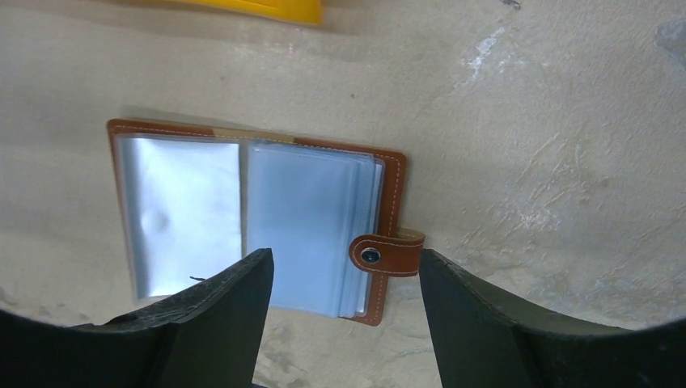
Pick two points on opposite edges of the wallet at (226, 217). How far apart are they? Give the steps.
True size ~ 16.0 cm
Opposite edges: (119, 206), (423, 240)
Size in pixels = sqrt((423 - 119)**2 + (240 - 206)**2) = 306 px
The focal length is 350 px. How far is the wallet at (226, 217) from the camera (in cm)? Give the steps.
Distance = focal length * true size / size in pixels = 350 * 16.0 / 306 = 18.3 cm
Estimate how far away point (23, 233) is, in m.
0.243
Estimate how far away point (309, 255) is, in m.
0.190
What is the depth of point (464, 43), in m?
0.154
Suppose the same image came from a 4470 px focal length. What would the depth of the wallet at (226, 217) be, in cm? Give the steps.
Distance = focal length * true size / size in pixels = 4470 * 16.0 / 306 = 233.7 cm
